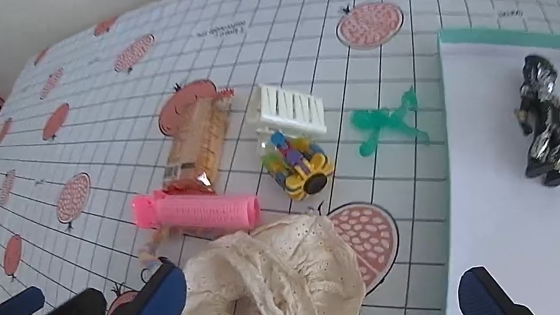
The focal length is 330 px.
Compare the depth of the biscuit packet and the multicoloured block toy. Which is farther? biscuit packet
I'm curious how wide the pink hair roller is. In centimetres, please. Just the number. 2.8
Report the depth value at the pink hair roller. In centimetres, please. Just the number. 22.4
Report the depth value at the white plastic rack. In centimetres, please. Just the number. 22.3
